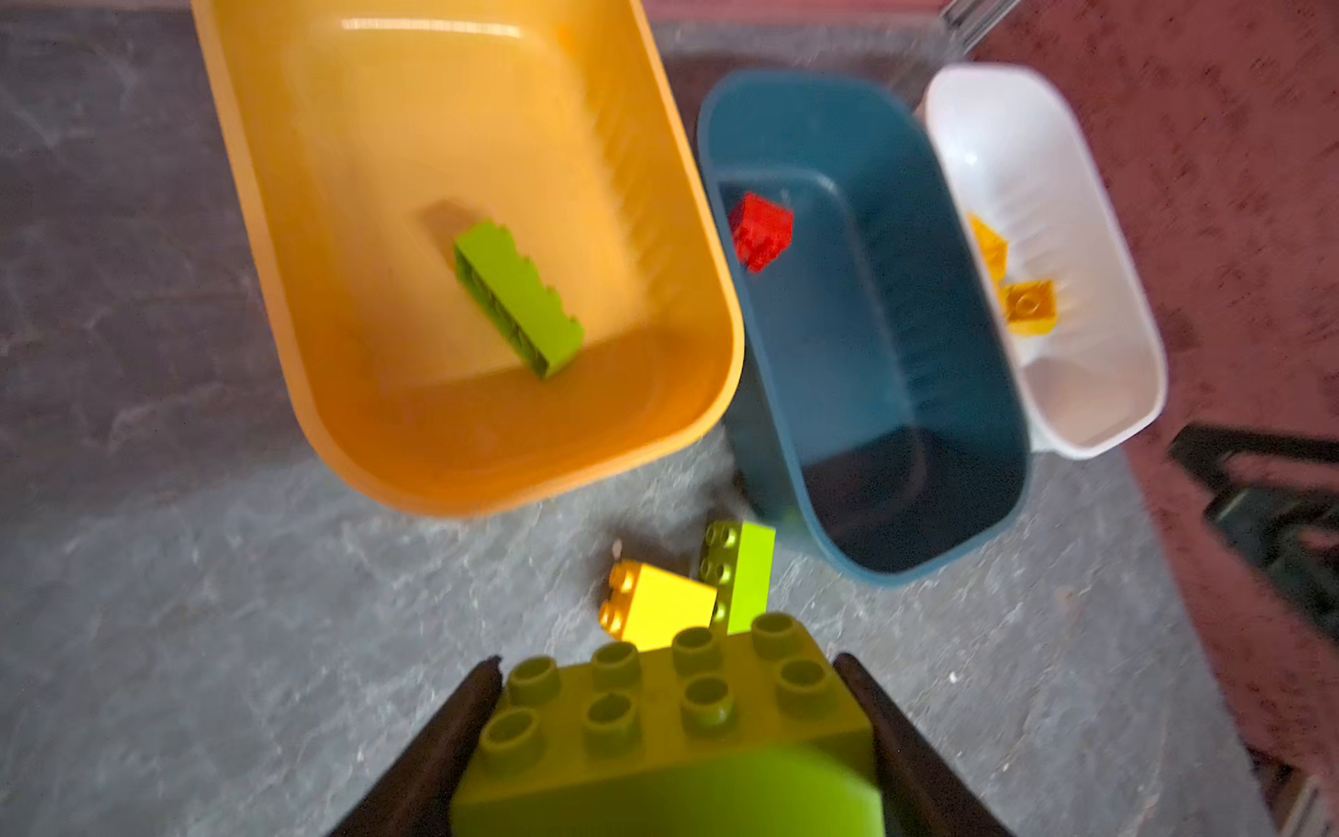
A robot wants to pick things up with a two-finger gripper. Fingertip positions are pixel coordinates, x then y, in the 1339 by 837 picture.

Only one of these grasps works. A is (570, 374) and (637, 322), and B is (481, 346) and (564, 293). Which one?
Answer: B

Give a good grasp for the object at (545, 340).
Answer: [[461, 354], [573, 276]]

